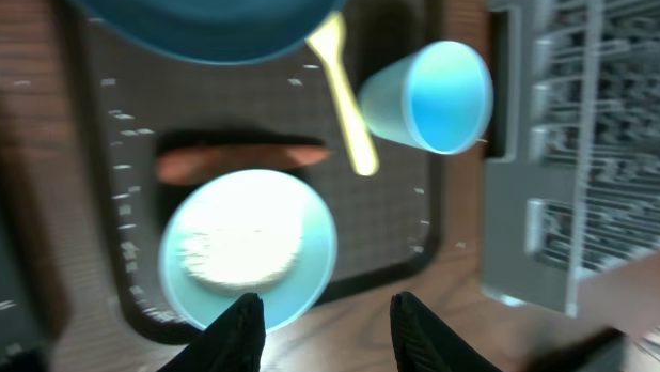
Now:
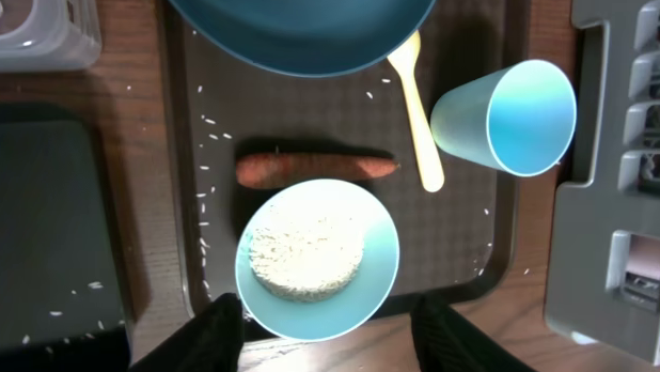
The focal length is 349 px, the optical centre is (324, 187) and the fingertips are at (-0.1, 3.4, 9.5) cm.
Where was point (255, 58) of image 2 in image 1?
[167, 45]
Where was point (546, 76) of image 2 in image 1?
[458, 57]
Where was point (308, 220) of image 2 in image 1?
[239, 213]
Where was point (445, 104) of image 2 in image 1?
[370, 87]
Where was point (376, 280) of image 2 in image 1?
[314, 268]
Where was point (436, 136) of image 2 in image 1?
[366, 120]
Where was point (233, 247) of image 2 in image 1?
[157, 247]
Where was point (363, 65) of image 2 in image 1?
[283, 49]
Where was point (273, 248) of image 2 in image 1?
[207, 245]
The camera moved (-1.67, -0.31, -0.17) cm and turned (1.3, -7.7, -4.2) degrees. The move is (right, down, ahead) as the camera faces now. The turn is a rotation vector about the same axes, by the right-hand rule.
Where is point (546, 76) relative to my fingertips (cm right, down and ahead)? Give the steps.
In image 1: (458, 57)
Lens distortion: small, but the parallax is too slight for a reliable depth
Depth ≈ 23.7 cm
Right of the camera ≈ 15.3 cm
Down from the camera ≈ -7.7 cm
From the fingertips = (right, down, depth) − fingertips = (15.3, -7.7, 23.7) − (-0.1, 3.4, 9.5) = (15.4, -11.1, 14.2) cm
Between the fingers? no
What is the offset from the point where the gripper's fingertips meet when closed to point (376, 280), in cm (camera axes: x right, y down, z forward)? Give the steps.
In image 1: (314, 268)
Lens distortion: small
With the camera's turn undone = (314, 268) rotated by (-1.3, 7.7, 4.2) degrees = (355, 278)
Parallax in x = 355 − 376 = -21 px
Pixels from centre = 355 − 324 = 31 px
Depth = (focal length × move right − pixels from centre × move ahead) ÷ parallax = (349 × (-1.67) − 31 × (-0.17)) ÷ (-21) = (-582.83 − (-5.27)) ÷ (-21) = -577.56 ÷ (-21) = 27.5 cm
Right of the camera = (x − centre x) × depth ÷ focal length = (376 − 324) × 27.5 ÷ 349 = 4.1 cm
Down from the camera = (y − centre y) × depth ÷ focal length = (280 − 187) × 27.5 ÷ 349 = 7.3 cm
From the fingertips = (right, down, depth) − fingertips = (4.1, 7.3, 27.5) − (-0.1, 3.4, 9.5) = (4.2, 3.9, 18.0) cm
Between the fingers? no
